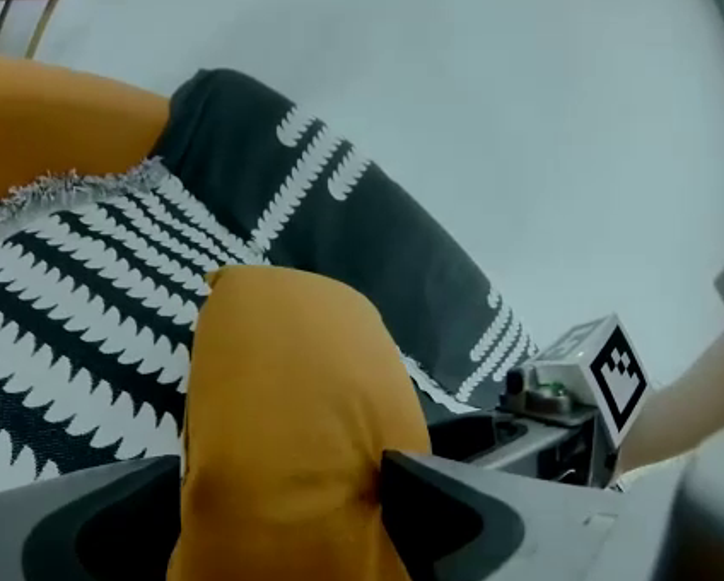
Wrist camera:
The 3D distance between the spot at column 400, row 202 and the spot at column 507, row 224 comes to 12 inches.
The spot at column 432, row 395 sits 23 inches from the camera.
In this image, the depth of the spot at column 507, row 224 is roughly 25 inches.
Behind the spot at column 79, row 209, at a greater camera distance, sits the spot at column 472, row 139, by 14 inches.
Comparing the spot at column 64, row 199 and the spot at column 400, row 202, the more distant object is the spot at column 400, row 202.
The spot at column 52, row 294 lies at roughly 4 inches from the camera.
